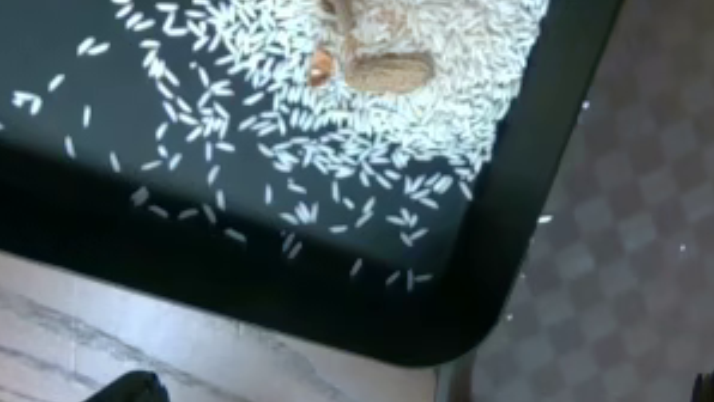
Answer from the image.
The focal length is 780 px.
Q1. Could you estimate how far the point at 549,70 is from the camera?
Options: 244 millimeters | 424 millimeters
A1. 244 millimeters

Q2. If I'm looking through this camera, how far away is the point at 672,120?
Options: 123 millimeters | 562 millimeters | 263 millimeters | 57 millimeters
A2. 263 millimeters

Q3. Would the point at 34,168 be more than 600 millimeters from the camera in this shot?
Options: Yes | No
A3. No

